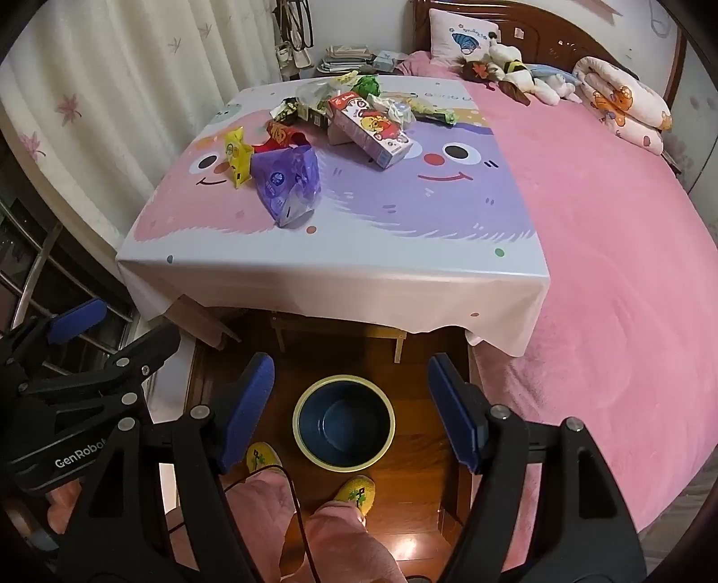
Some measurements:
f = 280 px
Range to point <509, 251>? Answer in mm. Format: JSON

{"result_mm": 296}

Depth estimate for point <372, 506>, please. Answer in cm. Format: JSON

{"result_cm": 61.6}

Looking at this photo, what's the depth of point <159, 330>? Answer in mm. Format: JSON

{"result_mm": 120}

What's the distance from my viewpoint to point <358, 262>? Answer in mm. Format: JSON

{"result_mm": 304}

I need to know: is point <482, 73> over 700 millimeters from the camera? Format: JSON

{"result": true}

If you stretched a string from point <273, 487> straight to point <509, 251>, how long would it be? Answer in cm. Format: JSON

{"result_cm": 70.8}

